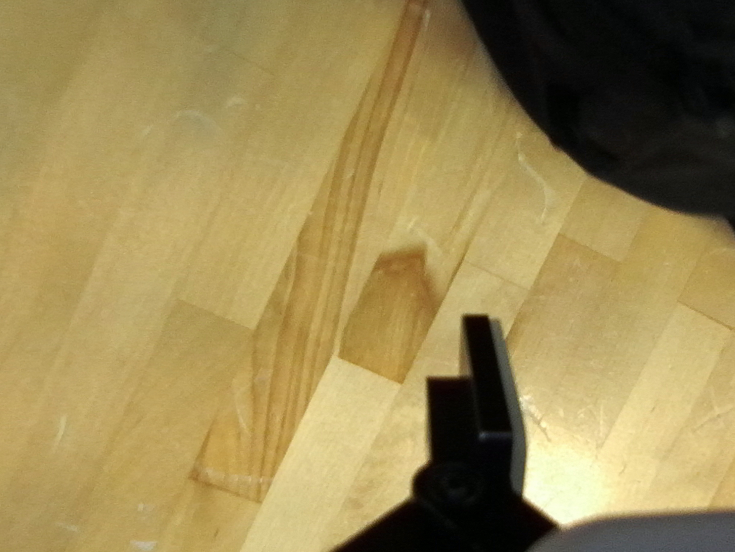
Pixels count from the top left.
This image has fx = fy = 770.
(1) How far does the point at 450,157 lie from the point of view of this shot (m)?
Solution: 0.260 m.
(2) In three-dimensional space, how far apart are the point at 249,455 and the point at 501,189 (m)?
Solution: 0.127 m.
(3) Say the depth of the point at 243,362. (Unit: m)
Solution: 0.261 m.
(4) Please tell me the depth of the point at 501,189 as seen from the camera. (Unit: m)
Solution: 0.264 m.
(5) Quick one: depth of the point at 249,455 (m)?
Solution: 0.268 m.
